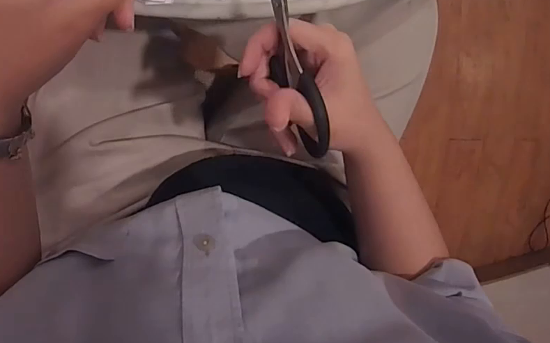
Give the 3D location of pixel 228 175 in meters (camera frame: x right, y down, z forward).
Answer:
(-0.036, 0.003, 0.327)

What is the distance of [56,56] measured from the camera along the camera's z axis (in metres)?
0.163

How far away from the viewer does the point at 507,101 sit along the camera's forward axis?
4.005ft

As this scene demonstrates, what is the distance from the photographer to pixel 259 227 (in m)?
0.302

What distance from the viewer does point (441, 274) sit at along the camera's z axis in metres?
0.309

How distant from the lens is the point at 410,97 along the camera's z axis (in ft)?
1.368

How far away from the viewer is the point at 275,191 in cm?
34.4

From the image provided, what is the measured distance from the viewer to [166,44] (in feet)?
1.255

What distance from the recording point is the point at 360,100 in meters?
0.251

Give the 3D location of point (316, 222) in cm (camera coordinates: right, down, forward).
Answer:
(3.5, 4.2, 35.0)

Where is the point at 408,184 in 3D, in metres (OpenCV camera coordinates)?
(0.093, 0.012, 0.291)

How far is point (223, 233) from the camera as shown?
262mm
